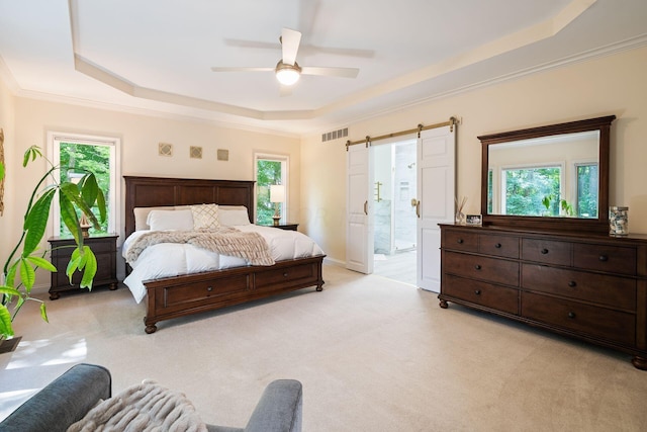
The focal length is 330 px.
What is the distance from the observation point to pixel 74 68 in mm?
3438

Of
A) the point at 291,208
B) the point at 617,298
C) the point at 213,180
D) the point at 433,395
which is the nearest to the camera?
the point at 433,395

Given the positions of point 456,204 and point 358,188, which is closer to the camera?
point 456,204

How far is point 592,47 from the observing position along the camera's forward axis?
9.55 feet

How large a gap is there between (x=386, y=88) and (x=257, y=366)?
353 cm

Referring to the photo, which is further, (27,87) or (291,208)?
(291,208)

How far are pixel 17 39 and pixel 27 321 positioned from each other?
2.62 metres

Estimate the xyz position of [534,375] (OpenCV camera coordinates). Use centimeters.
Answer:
(148, 112, 229)

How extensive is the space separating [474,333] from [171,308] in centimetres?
287

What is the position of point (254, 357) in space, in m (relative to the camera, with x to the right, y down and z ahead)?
(-0.54, 1.11, 2.56)

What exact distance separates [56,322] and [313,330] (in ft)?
8.41

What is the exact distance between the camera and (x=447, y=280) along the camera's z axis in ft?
12.1

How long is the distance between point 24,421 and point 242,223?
4.50 meters

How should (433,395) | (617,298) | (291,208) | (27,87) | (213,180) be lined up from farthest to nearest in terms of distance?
(291,208), (213,180), (27,87), (617,298), (433,395)

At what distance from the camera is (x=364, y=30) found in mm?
2941

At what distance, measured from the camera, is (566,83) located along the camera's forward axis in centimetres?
319

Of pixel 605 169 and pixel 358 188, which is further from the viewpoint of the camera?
pixel 358 188

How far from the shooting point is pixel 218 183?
5.52 meters

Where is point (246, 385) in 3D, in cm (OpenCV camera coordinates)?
(-52, 113, 217)

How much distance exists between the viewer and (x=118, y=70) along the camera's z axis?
3770mm

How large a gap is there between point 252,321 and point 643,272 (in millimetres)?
3264

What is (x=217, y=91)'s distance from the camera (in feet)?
14.8

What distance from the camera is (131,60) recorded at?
3494 millimetres
